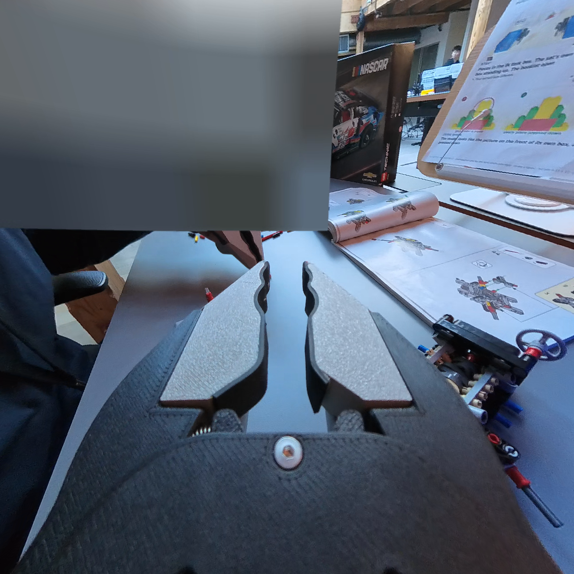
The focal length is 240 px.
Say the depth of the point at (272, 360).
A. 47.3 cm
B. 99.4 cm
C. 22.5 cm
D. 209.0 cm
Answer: C.
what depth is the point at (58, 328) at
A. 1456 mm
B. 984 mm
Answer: A.
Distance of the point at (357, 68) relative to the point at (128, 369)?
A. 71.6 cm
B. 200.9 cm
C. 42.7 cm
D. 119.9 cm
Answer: A.
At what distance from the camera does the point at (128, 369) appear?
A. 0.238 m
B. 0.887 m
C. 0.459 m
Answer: A.
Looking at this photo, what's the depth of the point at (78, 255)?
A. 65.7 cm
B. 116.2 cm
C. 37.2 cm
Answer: C.
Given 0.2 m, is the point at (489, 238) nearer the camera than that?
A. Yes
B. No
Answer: B.
